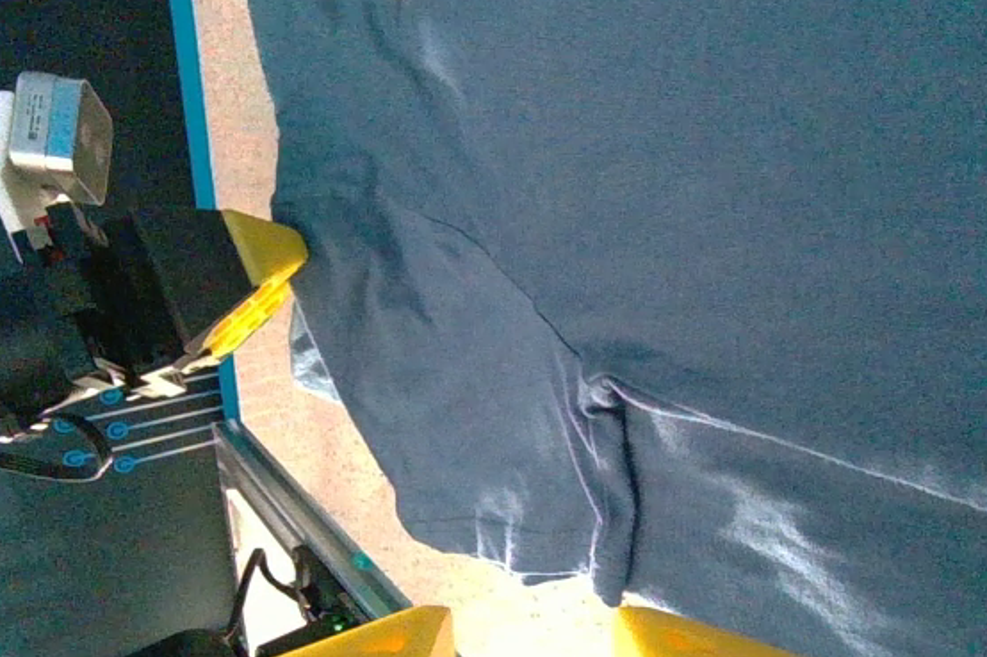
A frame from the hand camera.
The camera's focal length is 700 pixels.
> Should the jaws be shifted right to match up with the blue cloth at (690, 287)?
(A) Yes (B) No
A
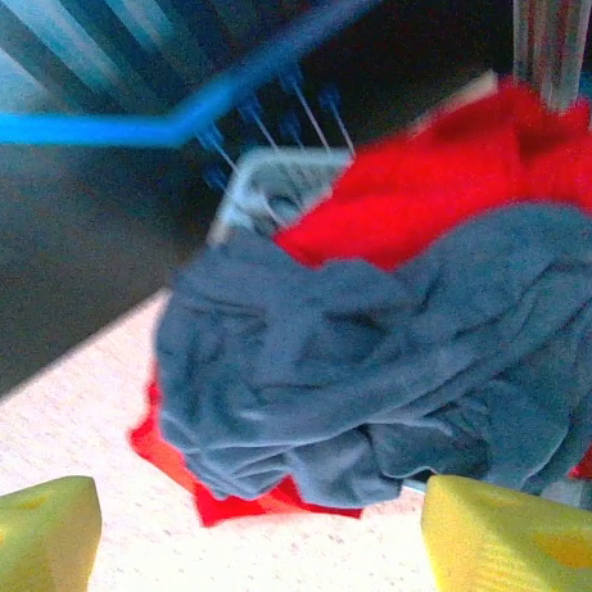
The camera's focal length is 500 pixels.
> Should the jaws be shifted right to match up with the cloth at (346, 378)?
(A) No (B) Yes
B
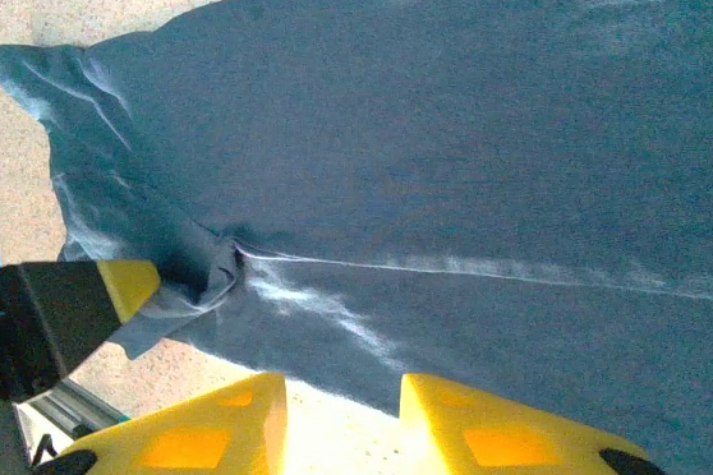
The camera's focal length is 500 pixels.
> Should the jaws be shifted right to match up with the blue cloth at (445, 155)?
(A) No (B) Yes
B
